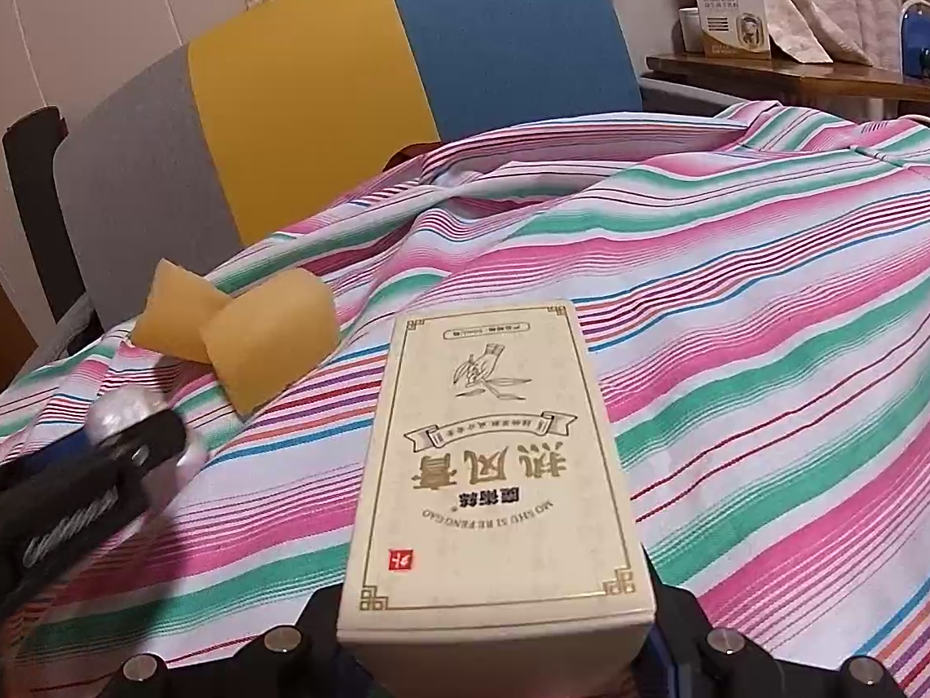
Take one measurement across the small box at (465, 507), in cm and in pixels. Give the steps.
Actual size: about 5.1 cm
Edge pixels: (356, 516), (628, 494)
Size in the image = sqrt((628 - 356)^2 + (516 - 494)^2) = 273 px
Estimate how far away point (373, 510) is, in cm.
9.1
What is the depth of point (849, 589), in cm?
10.3
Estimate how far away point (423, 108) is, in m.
0.70
